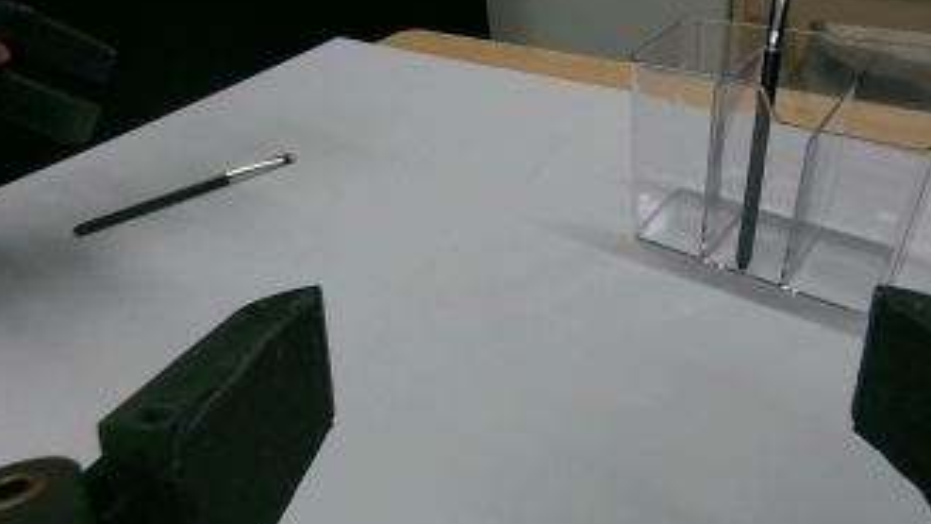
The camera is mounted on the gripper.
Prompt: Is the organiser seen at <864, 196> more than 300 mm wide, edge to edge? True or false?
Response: False.

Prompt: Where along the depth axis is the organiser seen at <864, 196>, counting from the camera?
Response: I'd estimate 0.244 m.

